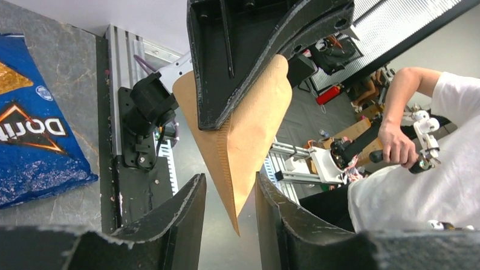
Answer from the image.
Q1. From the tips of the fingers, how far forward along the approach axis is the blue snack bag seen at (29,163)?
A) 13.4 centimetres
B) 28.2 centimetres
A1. A

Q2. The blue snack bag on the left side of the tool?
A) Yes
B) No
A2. A

